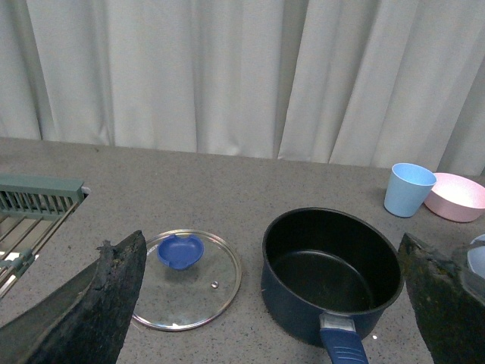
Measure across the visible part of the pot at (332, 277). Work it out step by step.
Physical span ≈ 17.5 cm
Opposite edges: (297, 337), (354, 217)
Span in the image = sqrt((354 - 297)^2 + (337 - 217)^2) = 133 px
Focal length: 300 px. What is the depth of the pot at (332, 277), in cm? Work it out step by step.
Distance = focal length * physical span / span in the image = 300 * 17.5 / 133 = 39.5 cm
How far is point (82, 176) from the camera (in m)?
0.63
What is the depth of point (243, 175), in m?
0.67
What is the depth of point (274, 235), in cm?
41.8
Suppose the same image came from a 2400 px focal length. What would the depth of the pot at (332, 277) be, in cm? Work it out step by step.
Distance = focal length * physical span / span in the image = 2400 * 17.5 / 133 = 315.8 cm
